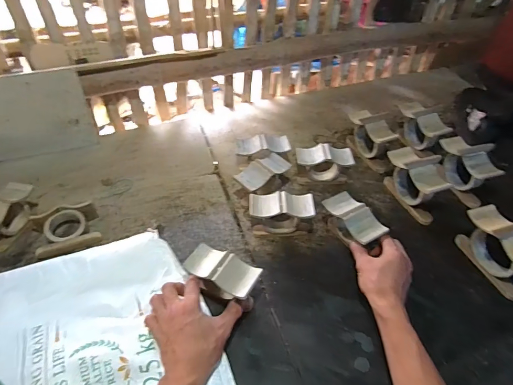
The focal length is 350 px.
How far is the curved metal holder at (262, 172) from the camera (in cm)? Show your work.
Edges: (240, 184), (282, 157)
True size ~ 9.6 cm
Apparent size = sqrt((282 - 240)**2 + (184 - 157)**2) = 50 px
Distance = focal length * true size / apparent size = 350 * 9.6 / 50 = 67.2 cm
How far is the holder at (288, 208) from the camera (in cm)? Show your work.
Edges: (249, 213), (315, 207)
True size ~ 12.0 cm
Apparent size = sqrt((315 - 249)**2 + (213 - 207)**2) = 66 px
Distance = focal length * true size / apparent size = 350 * 12.0 / 66 = 63.6 cm
